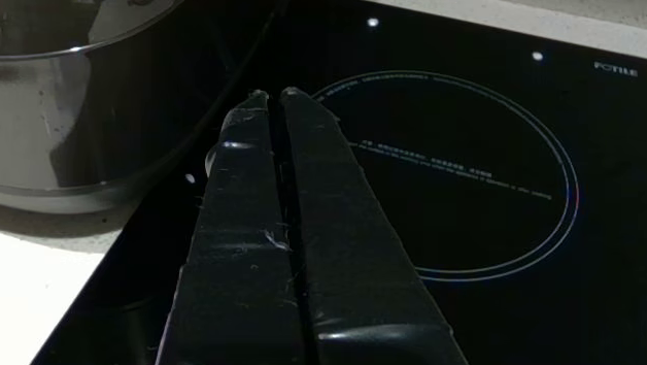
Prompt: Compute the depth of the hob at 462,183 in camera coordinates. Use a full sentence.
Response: From the viewpoint of this photo, the hob at 462,183 is 18 inches away.

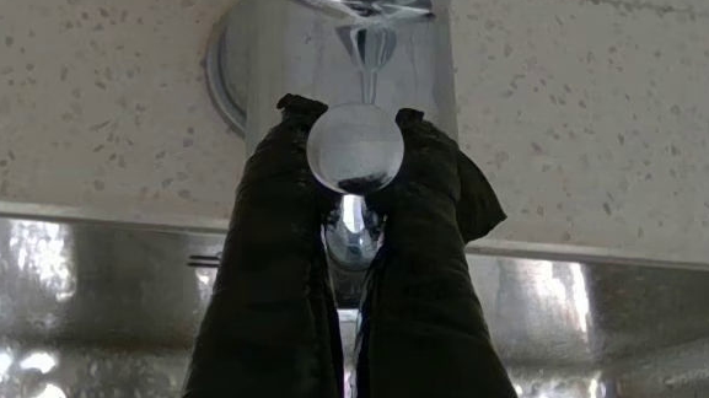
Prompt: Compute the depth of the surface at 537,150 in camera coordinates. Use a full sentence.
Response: From the viewpoint of this photo, the surface at 537,150 is 11 inches away.

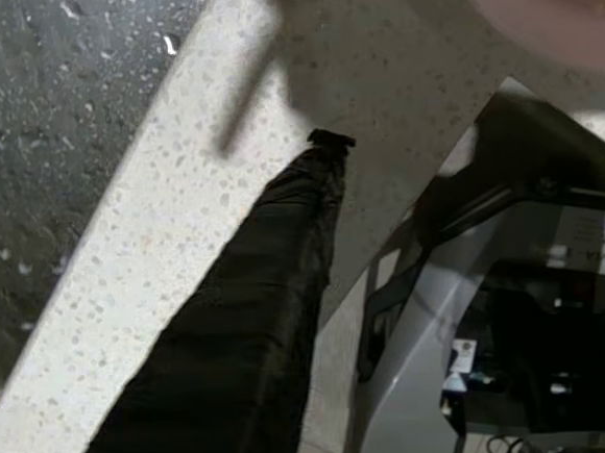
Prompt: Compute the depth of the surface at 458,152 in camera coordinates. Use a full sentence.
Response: From the viewpoint of this photo, the surface at 458,152 is 11 inches away.

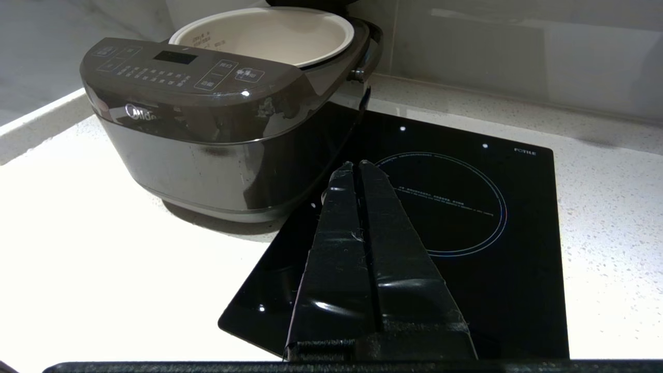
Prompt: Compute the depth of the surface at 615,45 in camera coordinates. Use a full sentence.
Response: From the viewpoint of this photo, the surface at 615,45 is 18 inches away.

